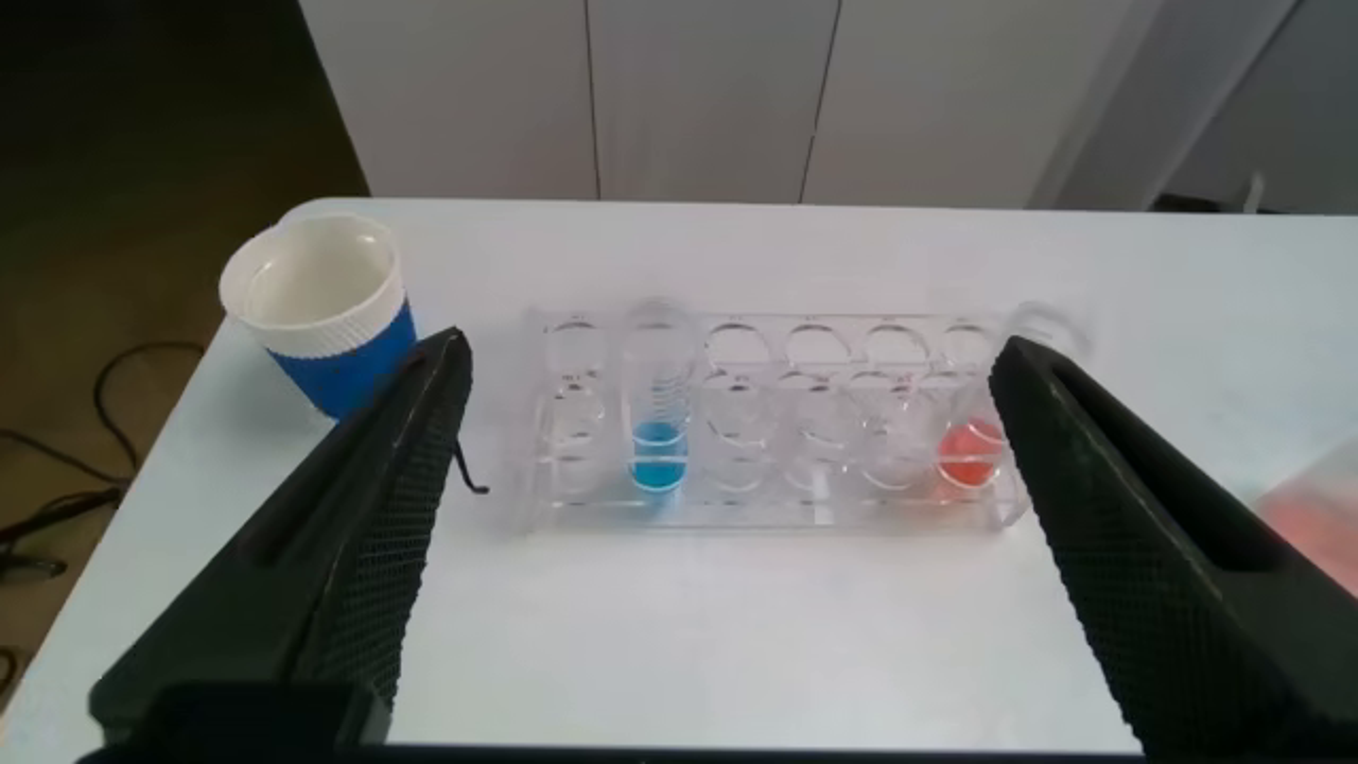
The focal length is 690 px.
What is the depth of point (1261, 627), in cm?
6.6
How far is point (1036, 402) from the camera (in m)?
0.104
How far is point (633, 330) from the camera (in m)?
0.316
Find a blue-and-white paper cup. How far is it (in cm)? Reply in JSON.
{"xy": [312, 287], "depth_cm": 31.9}
